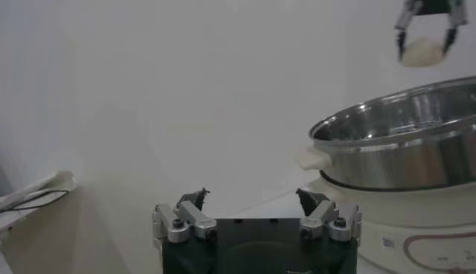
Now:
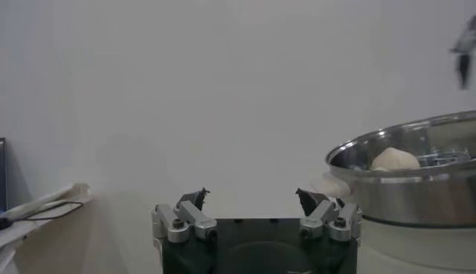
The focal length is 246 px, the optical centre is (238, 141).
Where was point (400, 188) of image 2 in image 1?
[378, 155]
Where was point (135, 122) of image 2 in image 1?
[117, 106]
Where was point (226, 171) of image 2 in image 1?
[213, 152]
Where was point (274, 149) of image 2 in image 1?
[259, 127]
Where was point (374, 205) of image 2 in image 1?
[355, 174]
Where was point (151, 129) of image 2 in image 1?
[134, 113]
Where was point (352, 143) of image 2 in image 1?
[335, 117]
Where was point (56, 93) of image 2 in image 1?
[29, 78]
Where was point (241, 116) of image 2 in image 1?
[225, 96]
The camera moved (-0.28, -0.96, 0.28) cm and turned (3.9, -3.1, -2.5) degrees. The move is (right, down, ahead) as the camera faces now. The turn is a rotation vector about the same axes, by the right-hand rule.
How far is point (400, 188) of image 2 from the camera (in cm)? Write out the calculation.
Same point in image 1: (378, 155)
Lens distortion: small
With the camera's turn undone = (378, 155) rotated by (-3.9, 3.1, 2.5) degrees = (396, 179)
Shift in y = 179 - 188 = -9 px, too small to triangulate
Depth ≈ 28.9 cm
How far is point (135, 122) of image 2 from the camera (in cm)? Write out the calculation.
Same point in image 1: (117, 106)
Lens distortion: small
With the camera's turn undone = (117, 106) rotated by (-3.9, 3.1, 2.5) degrees = (135, 119)
Shift in y = 119 - 122 = -3 px, too small to triangulate
Depth ≈ 67.1 cm
